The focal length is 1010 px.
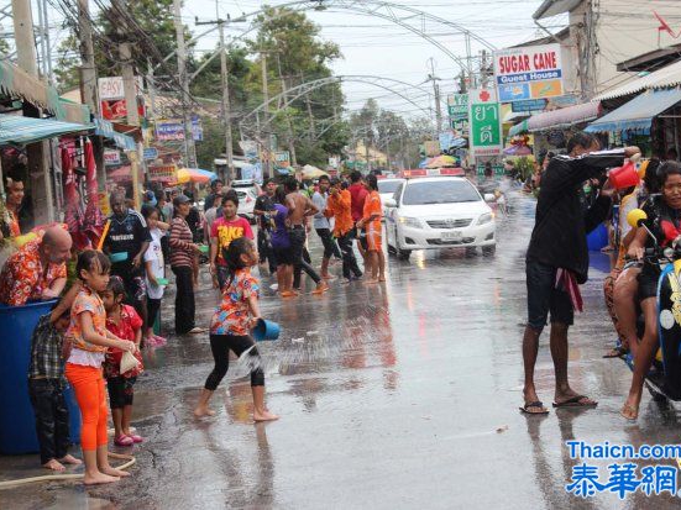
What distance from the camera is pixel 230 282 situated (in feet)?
26.3

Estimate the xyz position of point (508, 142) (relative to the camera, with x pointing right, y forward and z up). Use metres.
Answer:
(8.72, 52.63, 5.83)

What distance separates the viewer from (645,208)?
6.97 m

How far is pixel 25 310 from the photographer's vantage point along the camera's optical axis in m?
7.15

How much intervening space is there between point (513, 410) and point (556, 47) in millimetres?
30260

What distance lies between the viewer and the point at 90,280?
253 inches

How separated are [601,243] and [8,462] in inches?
573

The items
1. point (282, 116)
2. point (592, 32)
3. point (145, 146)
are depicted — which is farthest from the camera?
point (282, 116)

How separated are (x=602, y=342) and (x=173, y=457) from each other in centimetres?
484

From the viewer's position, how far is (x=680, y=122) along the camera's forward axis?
2172 centimetres

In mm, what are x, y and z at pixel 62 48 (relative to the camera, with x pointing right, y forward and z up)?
(-12914, 47117, 9585)

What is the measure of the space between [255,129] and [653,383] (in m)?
54.9

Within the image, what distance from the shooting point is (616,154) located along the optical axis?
6864mm

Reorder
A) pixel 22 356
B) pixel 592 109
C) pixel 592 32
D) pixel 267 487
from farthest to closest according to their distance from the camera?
pixel 592 32, pixel 592 109, pixel 22 356, pixel 267 487

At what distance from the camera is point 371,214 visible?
56.0ft

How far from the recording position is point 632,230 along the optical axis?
7.37 meters

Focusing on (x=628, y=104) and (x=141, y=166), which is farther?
(x=141, y=166)

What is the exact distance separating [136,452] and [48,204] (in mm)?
8218

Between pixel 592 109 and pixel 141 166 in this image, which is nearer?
pixel 592 109

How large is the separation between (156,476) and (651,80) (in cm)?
1519

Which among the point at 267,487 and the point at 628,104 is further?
the point at 628,104

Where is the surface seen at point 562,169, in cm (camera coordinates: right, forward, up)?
(156, 710, 60)

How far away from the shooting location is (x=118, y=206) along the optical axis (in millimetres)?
11608
